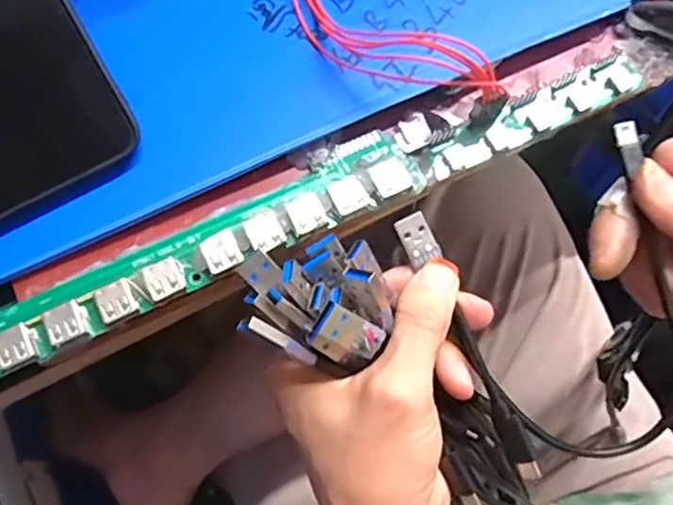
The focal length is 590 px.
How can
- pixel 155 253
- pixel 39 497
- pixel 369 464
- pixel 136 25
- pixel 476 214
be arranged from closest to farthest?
1. pixel 369 464
2. pixel 155 253
3. pixel 136 25
4. pixel 476 214
5. pixel 39 497

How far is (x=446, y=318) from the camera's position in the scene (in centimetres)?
21.3

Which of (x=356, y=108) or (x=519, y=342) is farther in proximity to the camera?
(x=519, y=342)

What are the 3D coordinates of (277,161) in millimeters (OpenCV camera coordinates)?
(-24, -38, 245)

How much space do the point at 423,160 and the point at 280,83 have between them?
2.74 inches

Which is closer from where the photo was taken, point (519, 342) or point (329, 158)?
point (329, 158)

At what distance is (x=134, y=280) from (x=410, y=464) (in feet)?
0.392

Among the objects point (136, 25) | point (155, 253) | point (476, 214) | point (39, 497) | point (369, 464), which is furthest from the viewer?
point (39, 497)

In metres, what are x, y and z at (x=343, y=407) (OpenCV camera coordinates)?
(0.002, 0.054, 0.207)

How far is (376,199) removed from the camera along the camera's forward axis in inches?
9.21

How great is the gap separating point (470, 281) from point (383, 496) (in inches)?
8.55

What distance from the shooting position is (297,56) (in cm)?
25.5

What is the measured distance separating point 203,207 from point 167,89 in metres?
0.059

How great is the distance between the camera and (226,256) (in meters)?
0.223

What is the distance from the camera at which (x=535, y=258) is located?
397mm

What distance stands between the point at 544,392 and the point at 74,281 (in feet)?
0.991

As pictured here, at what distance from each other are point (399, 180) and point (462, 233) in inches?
6.68

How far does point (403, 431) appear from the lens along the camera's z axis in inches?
7.74

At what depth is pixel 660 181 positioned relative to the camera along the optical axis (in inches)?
8.49

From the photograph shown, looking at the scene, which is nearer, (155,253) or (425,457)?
(425,457)

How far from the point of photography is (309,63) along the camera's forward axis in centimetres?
25.3

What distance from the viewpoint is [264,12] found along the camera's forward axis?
0.262m

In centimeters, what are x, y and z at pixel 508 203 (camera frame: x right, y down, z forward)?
(11.3, -3.2, 39.7)
